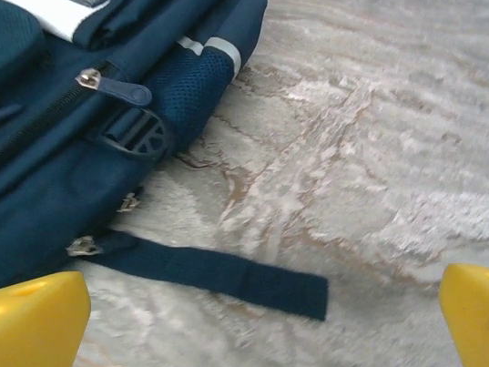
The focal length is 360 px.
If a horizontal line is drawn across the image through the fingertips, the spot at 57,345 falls below it.
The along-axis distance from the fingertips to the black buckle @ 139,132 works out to 12.2 cm.
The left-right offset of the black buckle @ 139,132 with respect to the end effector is 7.0 cm left.
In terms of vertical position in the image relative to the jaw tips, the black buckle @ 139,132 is further up.
